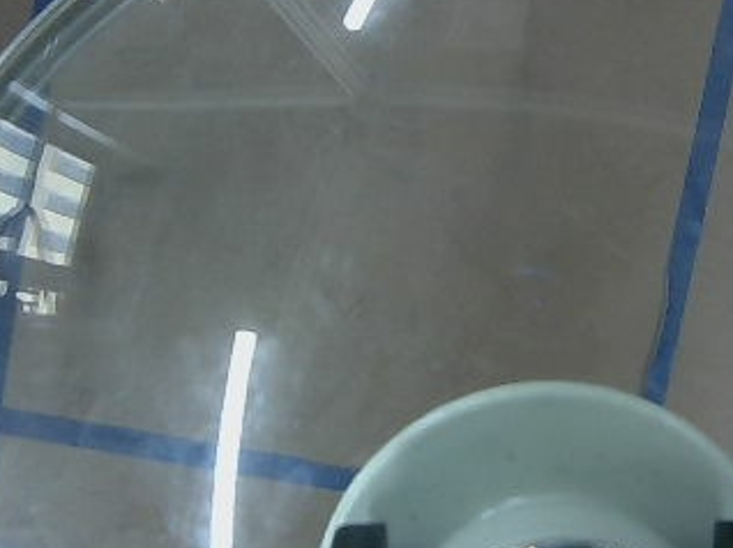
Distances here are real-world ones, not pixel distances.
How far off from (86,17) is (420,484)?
10.9 cm

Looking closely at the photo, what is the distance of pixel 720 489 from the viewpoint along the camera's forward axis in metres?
0.149

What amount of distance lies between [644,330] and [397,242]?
0.106 metres

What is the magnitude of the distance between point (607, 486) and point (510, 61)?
0.653 ft

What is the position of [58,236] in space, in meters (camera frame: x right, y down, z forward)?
(-0.065, -0.008, 0.234)

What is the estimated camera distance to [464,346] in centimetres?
34.0

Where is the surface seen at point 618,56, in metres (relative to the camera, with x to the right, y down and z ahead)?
(0.083, -0.072, 0.342)

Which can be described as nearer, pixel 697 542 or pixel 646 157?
pixel 697 542

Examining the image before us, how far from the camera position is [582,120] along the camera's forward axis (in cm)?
34.4

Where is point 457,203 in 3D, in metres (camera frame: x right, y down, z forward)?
(0.028, -0.022, 0.330)

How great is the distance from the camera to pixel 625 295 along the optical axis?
0.367 metres

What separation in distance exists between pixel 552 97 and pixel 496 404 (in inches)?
7.83

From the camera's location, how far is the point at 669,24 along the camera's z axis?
0.341 meters

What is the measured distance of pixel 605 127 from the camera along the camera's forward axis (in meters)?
0.349

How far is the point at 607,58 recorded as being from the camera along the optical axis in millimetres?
341

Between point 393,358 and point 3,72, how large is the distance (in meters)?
0.167

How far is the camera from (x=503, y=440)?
0.153 metres

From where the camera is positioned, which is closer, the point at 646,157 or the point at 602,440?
the point at 602,440

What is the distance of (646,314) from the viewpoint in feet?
1.223

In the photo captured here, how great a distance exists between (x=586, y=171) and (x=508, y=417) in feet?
0.688
